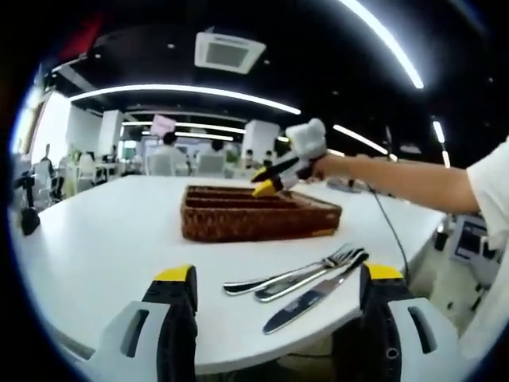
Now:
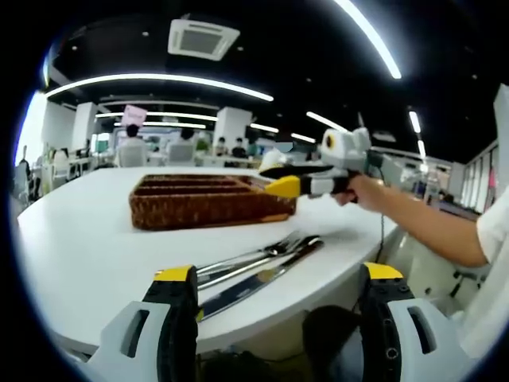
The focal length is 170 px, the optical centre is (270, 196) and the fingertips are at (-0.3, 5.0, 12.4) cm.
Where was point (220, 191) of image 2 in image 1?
[272, 206]
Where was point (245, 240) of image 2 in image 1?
[300, 253]
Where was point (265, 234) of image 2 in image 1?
[316, 247]
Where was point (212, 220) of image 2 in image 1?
[266, 233]
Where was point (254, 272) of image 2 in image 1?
[316, 283]
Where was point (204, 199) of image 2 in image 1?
[260, 213]
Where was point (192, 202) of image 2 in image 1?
[248, 216]
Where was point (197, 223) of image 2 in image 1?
[251, 236]
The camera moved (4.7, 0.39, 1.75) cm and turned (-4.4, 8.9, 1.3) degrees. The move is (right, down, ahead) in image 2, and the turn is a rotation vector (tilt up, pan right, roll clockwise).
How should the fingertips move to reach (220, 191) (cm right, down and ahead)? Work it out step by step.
Same point in image 1: (272, 206)
Lens distortion: too large to triangulate
Depth by eye ≈ 36.1 cm
Right of the camera ≈ -11.1 cm
Down from the camera ≈ -1.1 cm
Offset = (right, down, depth) − fingertips = (-11.1, -1.1, 36.1) − (-0.3, 5.0, 12.4) = (-10.8, -6.1, 23.7) cm
Is that point where the fingertips would close? no
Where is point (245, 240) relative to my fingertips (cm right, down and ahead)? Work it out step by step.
Same point in image 1: (300, 253)
Lens distortion: too large to triangulate
Depth by eye ≈ 24.3 cm
Right of the camera ≈ -3.8 cm
Down from the camera ≈ 6.5 cm
Offset = (right, down, depth) − fingertips = (-3.8, 6.5, 24.3) − (-0.3, 5.0, 12.4) = (-3.5, 1.5, 11.9) cm
Is that point where the fingertips would close? no
